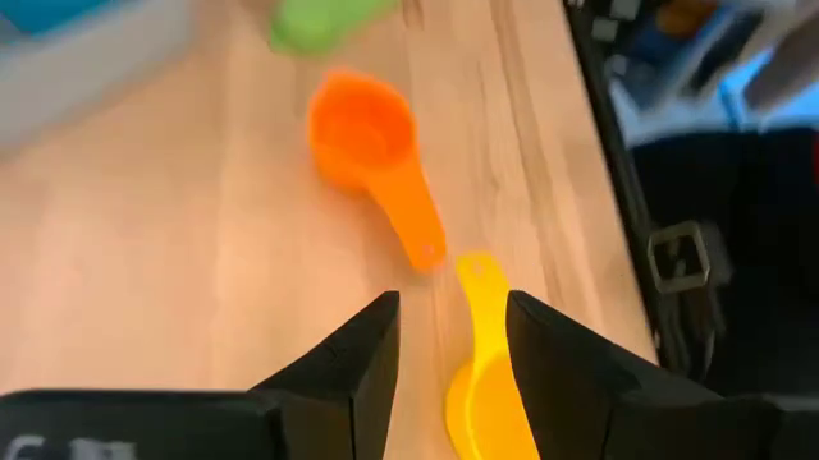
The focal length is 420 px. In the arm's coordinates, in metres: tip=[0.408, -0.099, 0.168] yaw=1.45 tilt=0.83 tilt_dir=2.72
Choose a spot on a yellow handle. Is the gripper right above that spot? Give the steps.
Yellow handle: at (485, 313)
Where the gripper would land: (343, 375)
Gap right in the image ≈ 0.076 m
Gap up in the image ≈ 0.033 m
Image right, in the arm's axes = (cos(yaw), sin(yaw)) = (cos(1.45), sin(1.45)) = (0.121, 0.993)
Image up, in the arm's axes = (-sin(yaw), cos(yaw)) = (-0.993, 0.121)
Move = gap right * image right + gap up * image up = 0.076 * (0.121, 0.993) + 0.033 * (-0.993, 0.121) = (-0.024, 0.079) m
Goal = tip + move = (0.408, -0.099) + (-0.024, 0.079) = (0.384, -0.020) m
Length of the move = sqrt((-0.024)^2 + 0.079^2) = 0.083 m
Lined up (within 0.02 m)? 0.083 >= 0.02, so no
